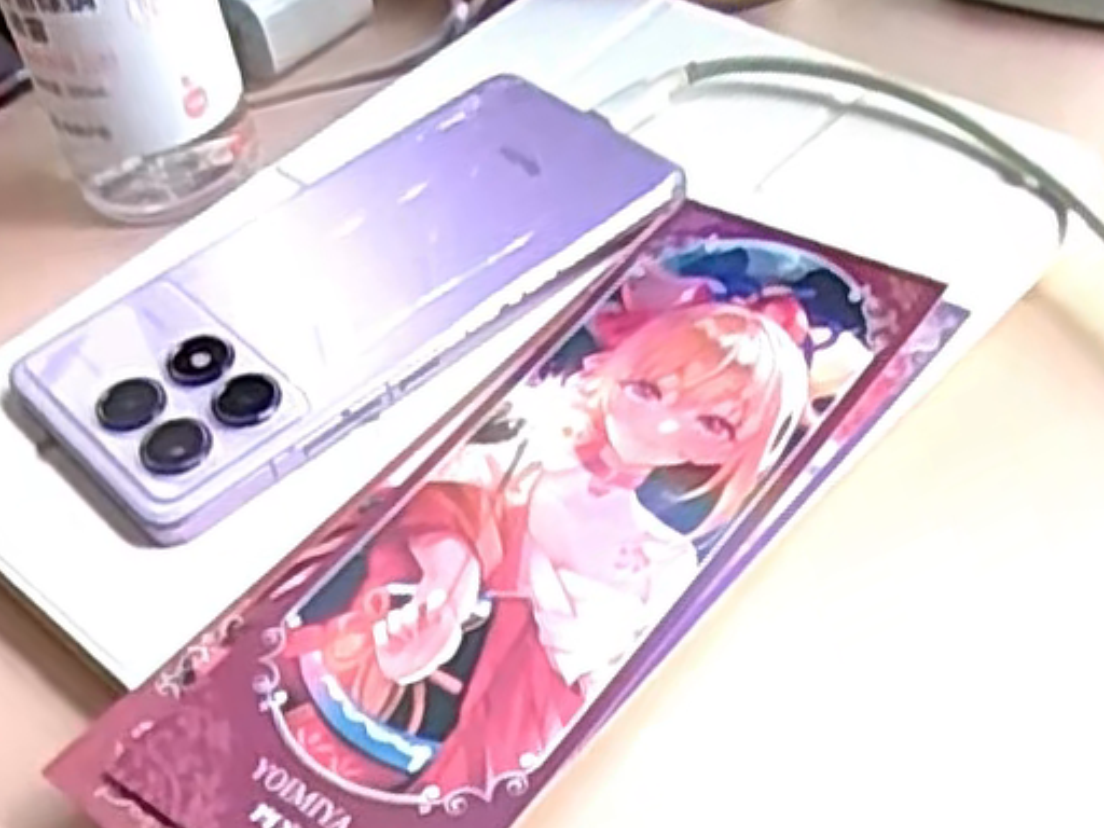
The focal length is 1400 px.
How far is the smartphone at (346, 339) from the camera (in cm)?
33.3
